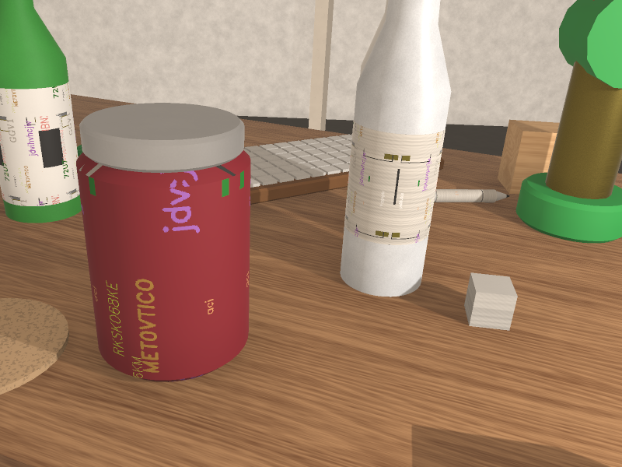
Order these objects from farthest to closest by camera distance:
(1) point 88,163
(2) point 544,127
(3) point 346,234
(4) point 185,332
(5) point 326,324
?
(2) point 544,127 → (3) point 346,234 → (5) point 326,324 → (4) point 185,332 → (1) point 88,163

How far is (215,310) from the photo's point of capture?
289mm

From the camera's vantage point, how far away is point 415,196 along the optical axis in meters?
0.366

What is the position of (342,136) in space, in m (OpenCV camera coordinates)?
(0.039, -0.121, 0.708)

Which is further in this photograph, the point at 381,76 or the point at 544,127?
the point at 544,127

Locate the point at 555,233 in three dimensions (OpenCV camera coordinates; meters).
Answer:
(0.215, 0.000, 0.499)

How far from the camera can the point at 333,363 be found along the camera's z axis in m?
0.324

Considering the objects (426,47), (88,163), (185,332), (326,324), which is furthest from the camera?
(326,324)

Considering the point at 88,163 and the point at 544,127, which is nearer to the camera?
the point at 88,163

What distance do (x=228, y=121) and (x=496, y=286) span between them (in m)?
0.200

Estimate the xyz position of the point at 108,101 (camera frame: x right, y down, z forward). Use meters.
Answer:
(-0.315, -0.205, 0.884)

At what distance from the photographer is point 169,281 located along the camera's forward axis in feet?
0.886

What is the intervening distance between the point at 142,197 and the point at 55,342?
0.125 m

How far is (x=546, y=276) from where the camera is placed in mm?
435

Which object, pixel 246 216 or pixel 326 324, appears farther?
pixel 326 324

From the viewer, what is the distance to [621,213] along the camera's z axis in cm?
48.6

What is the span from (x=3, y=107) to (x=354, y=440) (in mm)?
357

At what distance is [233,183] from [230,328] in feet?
0.267

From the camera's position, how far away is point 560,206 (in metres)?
0.489

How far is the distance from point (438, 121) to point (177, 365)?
21.0 cm

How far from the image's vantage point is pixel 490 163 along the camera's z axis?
700 millimetres

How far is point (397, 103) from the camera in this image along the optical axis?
0.339 m

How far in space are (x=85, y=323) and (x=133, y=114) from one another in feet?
0.454
